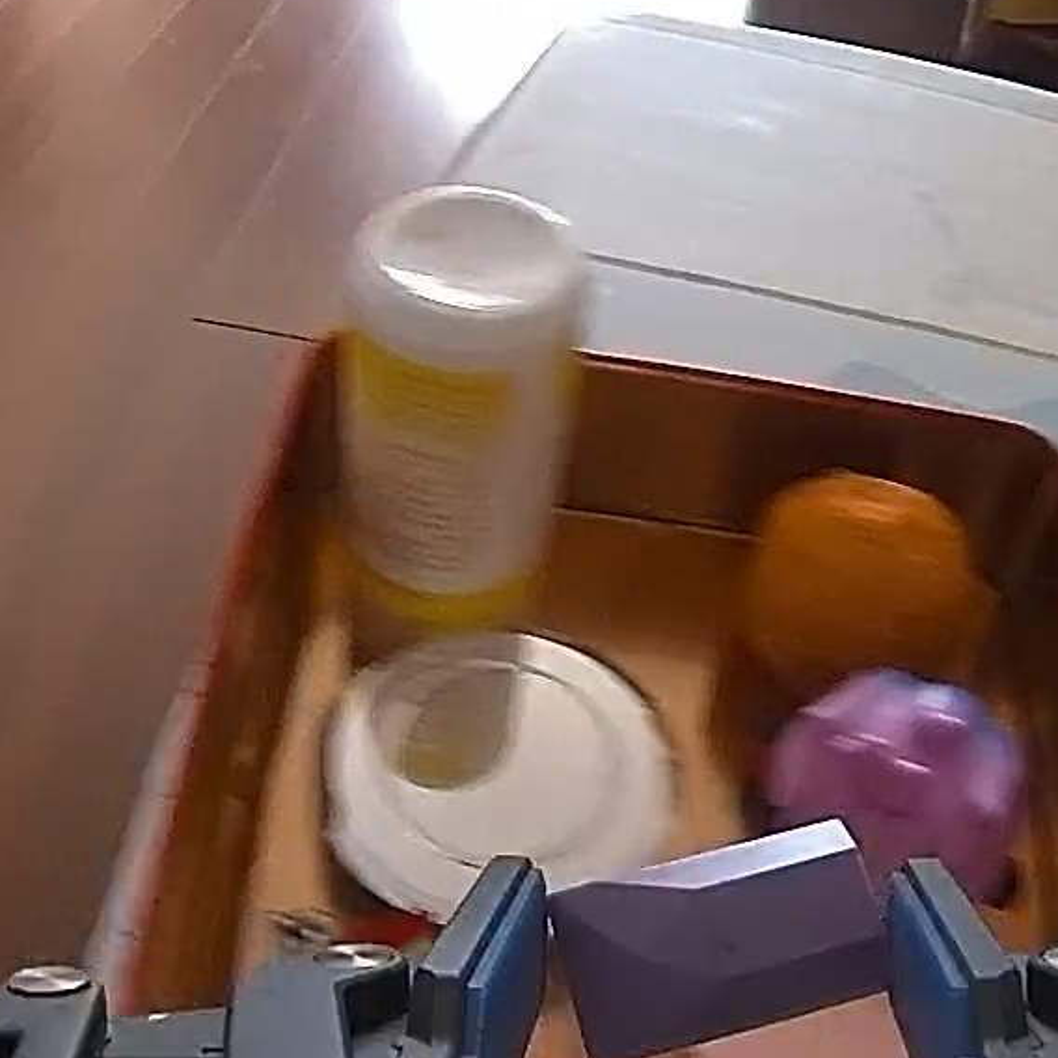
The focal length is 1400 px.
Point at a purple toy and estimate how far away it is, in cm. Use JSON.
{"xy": [900, 759], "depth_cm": 27.0}
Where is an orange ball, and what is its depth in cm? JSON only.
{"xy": [859, 565], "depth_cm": 30.2}
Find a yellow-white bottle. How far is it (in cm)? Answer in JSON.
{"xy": [466, 287], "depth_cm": 24.7}
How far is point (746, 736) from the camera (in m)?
0.331
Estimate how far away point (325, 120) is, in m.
1.739
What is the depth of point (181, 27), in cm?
184.5
